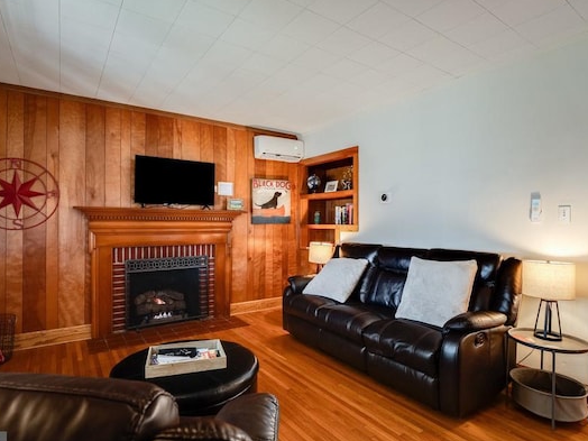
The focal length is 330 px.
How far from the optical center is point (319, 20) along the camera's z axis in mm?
2193

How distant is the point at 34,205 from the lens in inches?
130

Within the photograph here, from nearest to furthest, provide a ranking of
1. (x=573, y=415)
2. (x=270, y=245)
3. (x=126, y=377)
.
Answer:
1. (x=126, y=377)
2. (x=573, y=415)
3. (x=270, y=245)

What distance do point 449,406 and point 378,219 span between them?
86.5 inches

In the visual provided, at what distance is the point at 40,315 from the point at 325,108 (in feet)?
12.6

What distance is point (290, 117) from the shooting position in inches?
170

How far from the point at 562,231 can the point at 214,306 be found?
3696mm

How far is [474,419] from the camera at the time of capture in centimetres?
217

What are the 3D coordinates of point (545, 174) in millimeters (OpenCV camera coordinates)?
(1973, -361, 2621)

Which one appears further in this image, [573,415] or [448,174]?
[448,174]

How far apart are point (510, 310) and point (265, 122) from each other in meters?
3.51

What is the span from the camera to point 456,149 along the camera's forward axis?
10.5ft

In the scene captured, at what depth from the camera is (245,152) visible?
4637mm

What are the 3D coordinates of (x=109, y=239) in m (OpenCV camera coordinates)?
(-2.03, 0.21, 3.59)

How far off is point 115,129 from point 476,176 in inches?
150

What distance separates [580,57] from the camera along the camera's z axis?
8.01 feet

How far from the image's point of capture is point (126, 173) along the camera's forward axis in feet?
12.4

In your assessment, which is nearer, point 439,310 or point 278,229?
point 439,310

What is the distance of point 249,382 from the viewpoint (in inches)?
74.2

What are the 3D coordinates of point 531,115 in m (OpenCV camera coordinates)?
(1.92, -0.85, 2.70)

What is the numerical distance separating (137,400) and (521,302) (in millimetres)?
3002

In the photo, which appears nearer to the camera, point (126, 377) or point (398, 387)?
point (126, 377)

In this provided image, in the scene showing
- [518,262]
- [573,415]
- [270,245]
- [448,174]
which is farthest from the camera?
[270,245]
